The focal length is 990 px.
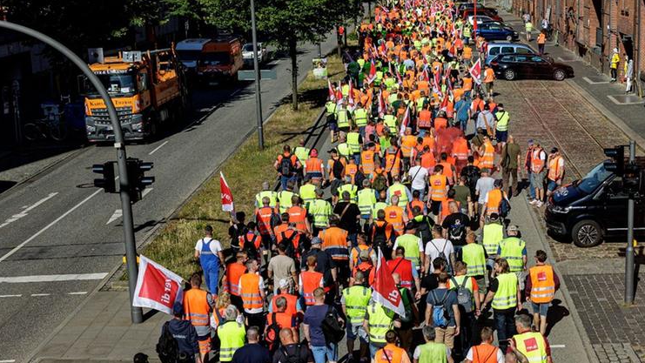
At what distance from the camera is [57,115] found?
3874 cm

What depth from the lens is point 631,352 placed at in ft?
51.1

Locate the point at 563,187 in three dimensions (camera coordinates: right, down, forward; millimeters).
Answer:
(5564, 141, 22557)

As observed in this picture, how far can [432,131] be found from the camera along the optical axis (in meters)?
26.5

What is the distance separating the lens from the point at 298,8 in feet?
132

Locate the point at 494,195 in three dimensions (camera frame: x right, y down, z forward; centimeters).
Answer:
(351, 28, 1999)

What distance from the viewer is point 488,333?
11759mm

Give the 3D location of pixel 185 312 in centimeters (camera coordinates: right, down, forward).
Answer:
(-194, 188, 1434)

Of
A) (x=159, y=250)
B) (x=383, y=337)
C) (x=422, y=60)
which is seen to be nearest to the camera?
(x=383, y=337)

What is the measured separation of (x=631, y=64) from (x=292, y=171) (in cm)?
2608

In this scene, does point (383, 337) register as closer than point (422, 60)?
Yes

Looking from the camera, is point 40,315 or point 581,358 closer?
point 581,358

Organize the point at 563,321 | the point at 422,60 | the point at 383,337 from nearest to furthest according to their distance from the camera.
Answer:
the point at 383,337 → the point at 563,321 → the point at 422,60

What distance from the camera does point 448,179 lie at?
21.5 meters

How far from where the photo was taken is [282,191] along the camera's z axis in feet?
64.7

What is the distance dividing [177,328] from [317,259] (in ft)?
9.25

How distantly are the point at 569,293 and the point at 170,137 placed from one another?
2335 centimetres

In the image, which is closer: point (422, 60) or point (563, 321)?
point (563, 321)

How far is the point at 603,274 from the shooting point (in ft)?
64.8

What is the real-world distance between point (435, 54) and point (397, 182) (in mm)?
27468

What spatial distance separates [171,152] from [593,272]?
764 inches

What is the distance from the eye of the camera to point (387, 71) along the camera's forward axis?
39533mm

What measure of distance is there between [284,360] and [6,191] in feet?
70.1
